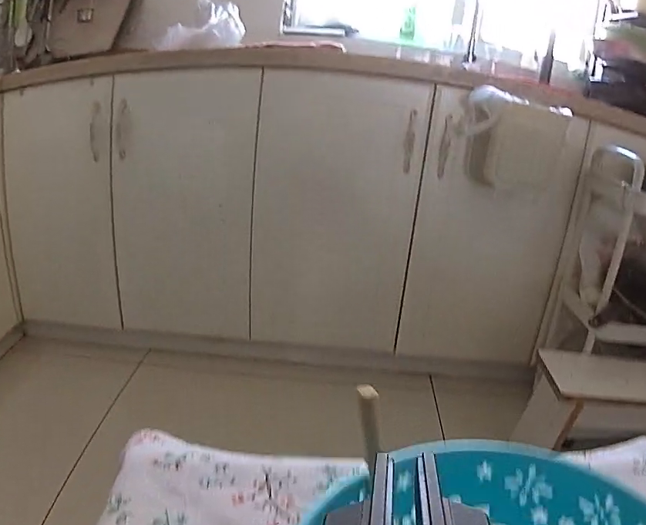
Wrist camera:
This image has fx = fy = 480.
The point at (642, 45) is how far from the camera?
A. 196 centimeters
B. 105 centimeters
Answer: B
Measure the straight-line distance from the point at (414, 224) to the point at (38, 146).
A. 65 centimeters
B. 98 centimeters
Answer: B
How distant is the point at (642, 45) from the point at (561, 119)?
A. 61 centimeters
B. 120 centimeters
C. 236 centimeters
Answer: A
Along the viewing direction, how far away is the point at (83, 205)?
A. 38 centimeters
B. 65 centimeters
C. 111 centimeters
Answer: C
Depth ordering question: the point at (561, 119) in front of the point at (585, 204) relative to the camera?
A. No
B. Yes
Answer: B
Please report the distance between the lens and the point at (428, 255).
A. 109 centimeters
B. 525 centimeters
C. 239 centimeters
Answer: A
